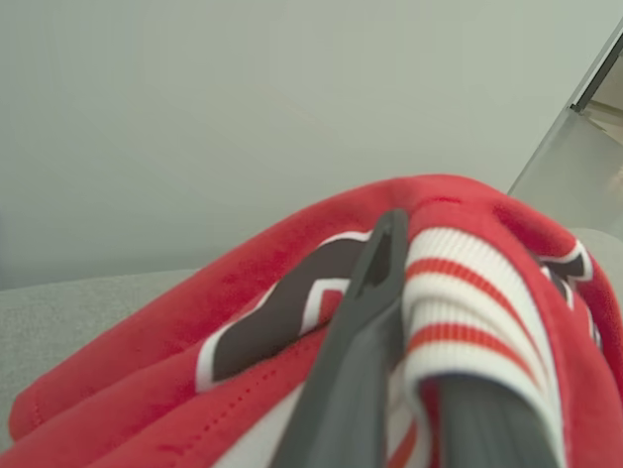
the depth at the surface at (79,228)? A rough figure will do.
67 centimetres
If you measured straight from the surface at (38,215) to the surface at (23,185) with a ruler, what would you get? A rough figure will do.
5 centimetres
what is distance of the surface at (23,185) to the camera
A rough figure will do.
60 centimetres
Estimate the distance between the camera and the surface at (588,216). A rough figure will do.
225 centimetres
